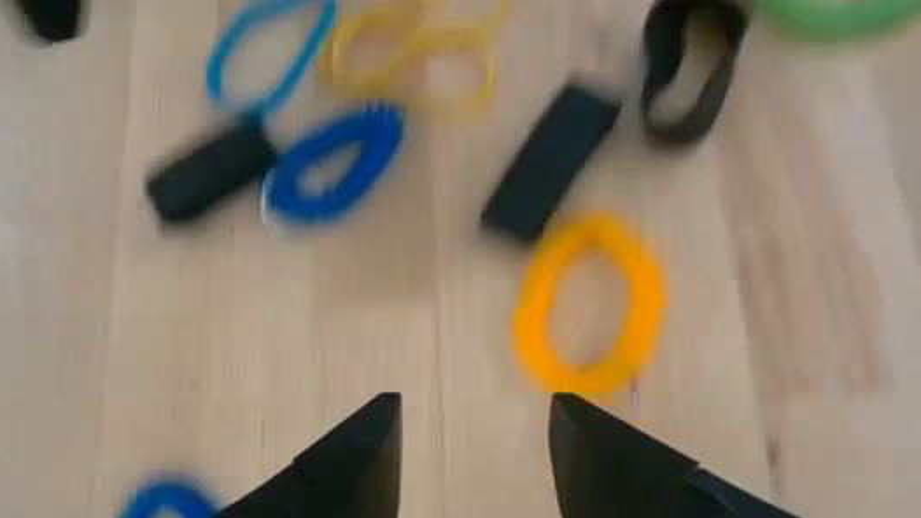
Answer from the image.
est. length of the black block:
54 mm
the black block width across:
21 mm
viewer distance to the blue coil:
219 mm
